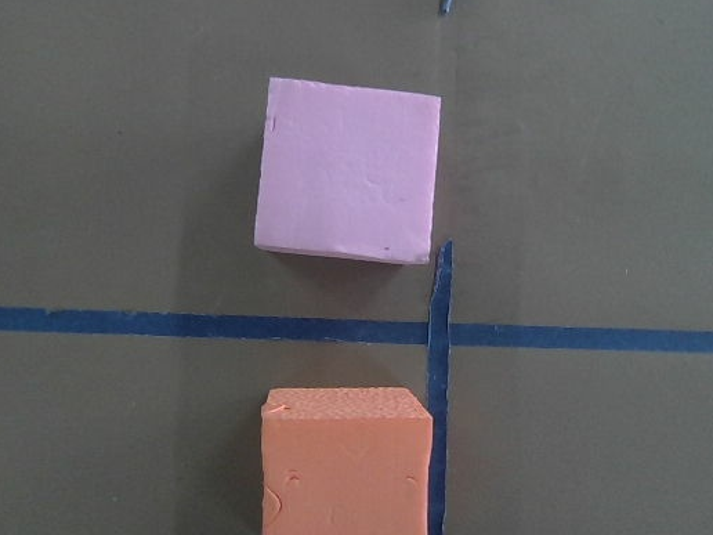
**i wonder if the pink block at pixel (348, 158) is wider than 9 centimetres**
No.

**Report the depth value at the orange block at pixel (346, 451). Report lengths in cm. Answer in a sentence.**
It's about 22.0 centimetres away.

